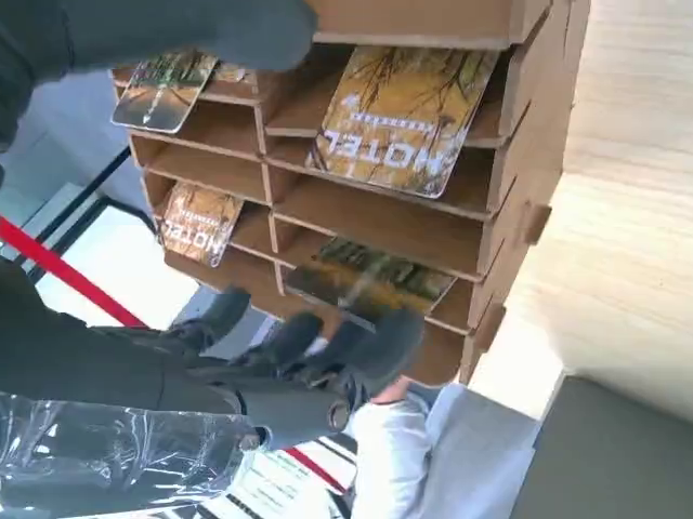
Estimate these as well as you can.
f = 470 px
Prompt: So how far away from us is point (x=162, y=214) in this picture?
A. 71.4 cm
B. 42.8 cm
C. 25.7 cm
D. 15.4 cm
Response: C

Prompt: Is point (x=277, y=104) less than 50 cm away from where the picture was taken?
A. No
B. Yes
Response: B

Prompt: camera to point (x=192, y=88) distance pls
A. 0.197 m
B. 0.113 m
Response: A

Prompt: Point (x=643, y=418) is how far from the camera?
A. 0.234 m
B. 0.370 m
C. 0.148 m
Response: B

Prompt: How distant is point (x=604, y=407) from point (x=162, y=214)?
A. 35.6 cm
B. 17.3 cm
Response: A

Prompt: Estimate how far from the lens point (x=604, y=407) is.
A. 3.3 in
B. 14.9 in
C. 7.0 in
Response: B

